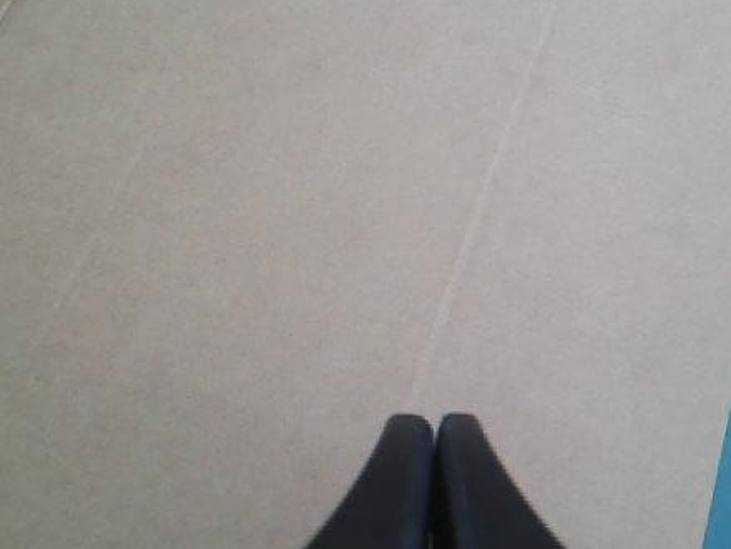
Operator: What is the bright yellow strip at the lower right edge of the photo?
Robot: The strip there is blue, not yellow.
Operator: If I drew a straight line from the point at 311,147 to pixel 210,92, how long would it be?
Robot: Around 42mm.
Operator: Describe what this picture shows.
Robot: Two dark gripper fingers sit side by side over a plain, pale greyish-beige surface with faint light lines, and a strip of blue shows at the lower right edge.
Operator: Could you estimate how far pixel 128,143 is from the camera?
Robot: Around 294mm.
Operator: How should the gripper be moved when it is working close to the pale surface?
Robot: Lower it slowly and gently so the fingertips don't scrape the surface.
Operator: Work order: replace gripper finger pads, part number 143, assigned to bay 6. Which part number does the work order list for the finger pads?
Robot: Part number 143.
